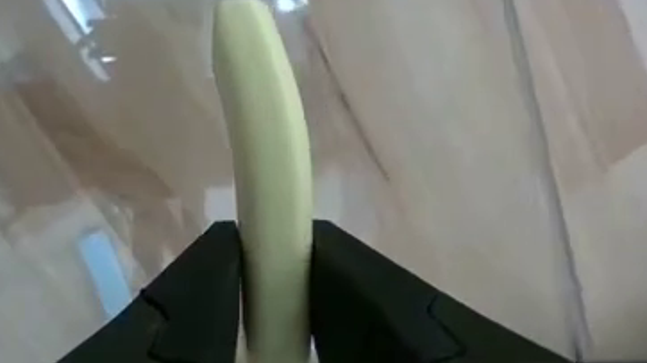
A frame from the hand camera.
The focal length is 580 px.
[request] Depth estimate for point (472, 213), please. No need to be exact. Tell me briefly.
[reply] The depth of point (472, 213) is 0.21 m.
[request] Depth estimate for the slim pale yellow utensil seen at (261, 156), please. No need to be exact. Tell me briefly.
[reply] The depth of the slim pale yellow utensil seen at (261, 156) is 0.09 m.
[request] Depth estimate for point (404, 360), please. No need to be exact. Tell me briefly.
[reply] The depth of point (404, 360) is 0.06 m.
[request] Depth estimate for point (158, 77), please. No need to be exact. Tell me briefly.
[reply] The depth of point (158, 77) is 0.17 m.
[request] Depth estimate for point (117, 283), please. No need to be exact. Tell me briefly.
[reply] The depth of point (117, 283) is 0.18 m.
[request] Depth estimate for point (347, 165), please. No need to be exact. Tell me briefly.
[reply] The depth of point (347, 165) is 0.19 m.
